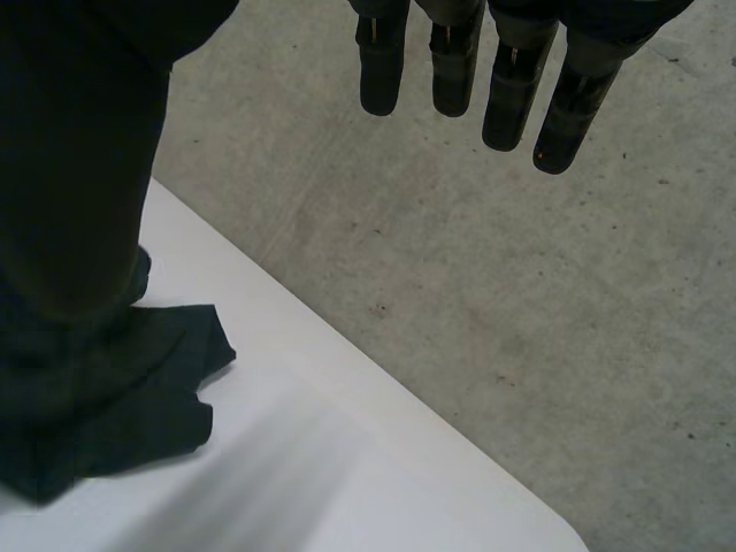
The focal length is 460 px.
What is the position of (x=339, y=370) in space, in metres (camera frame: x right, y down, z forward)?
(-0.034, 0.137, 0.632)

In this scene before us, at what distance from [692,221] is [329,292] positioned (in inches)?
20.01

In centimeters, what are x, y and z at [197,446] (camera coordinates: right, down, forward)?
(-13.7, 14.4, 37.1)

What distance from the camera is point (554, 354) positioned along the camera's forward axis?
640mm

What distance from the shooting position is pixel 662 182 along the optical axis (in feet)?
1.877

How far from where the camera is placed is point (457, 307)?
672 millimetres

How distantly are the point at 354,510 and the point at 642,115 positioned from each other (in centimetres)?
57.5

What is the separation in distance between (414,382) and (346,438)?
0.217 meters

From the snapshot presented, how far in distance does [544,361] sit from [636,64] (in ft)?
1.331

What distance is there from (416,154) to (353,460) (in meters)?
0.422

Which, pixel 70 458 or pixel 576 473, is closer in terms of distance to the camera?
pixel 70 458

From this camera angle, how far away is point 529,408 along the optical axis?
2.164 feet

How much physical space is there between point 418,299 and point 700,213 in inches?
15.03

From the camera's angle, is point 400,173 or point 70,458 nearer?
point 70,458

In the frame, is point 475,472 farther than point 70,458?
Yes

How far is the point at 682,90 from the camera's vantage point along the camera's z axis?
552mm

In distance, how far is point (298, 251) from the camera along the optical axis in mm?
737

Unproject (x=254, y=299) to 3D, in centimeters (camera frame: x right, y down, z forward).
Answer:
(-15.8, 4.0, 65.8)

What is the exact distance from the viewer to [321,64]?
0.684m

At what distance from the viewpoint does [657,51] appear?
555 millimetres

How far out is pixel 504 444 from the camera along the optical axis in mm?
677
